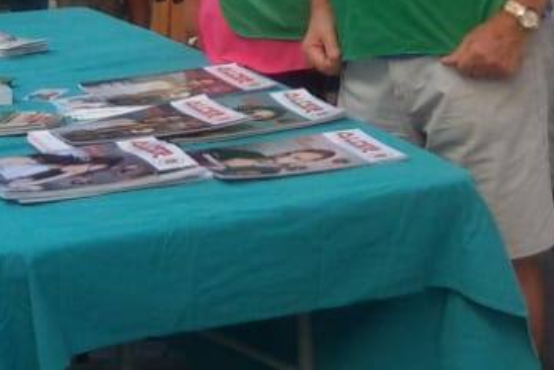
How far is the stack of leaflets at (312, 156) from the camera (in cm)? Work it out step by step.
Edge pixels: (205, 170), (389, 143)
True size ≈ 32.1 cm
Apparent size = √((389 - 205)² + (170 - 143)²) = 186 px
Focal length ≈ 2290 px
Distance from the camera = focal length × true size / apparent size = 2290 × 32.1 / 186 = 395.2 cm
